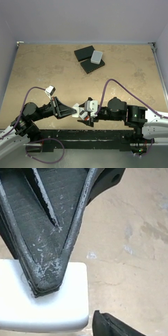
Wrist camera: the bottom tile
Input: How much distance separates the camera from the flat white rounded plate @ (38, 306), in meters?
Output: 0.142 m or so.
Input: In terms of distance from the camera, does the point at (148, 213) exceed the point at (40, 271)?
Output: Yes
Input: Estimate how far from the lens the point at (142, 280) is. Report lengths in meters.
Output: Approximately 0.493 m.
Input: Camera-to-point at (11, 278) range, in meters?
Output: About 0.145 m from the camera.
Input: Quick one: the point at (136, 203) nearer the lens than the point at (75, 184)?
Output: No
